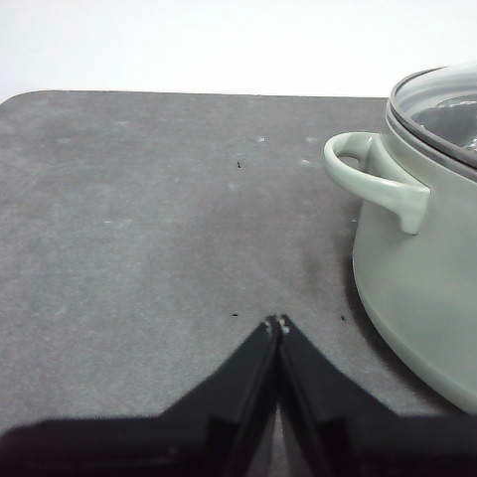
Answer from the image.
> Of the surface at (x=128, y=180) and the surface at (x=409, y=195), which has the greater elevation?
The surface at (x=409, y=195) is higher.
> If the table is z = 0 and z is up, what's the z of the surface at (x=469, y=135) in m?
It's 0.104 meters up.
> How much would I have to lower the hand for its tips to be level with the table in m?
The drop is 0.118 meters.
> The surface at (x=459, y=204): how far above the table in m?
Its height is 0.122 meters.
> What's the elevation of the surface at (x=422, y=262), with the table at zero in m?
Its height is 0.085 meters.
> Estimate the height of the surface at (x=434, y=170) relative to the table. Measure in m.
It's 0.130 meters up.
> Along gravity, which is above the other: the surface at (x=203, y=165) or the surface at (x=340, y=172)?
It's the surface at (x=340, y=172).
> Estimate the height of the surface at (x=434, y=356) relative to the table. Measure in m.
It's 0.038 meters up.
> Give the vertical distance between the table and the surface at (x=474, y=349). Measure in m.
Its height is 0.057 meters.
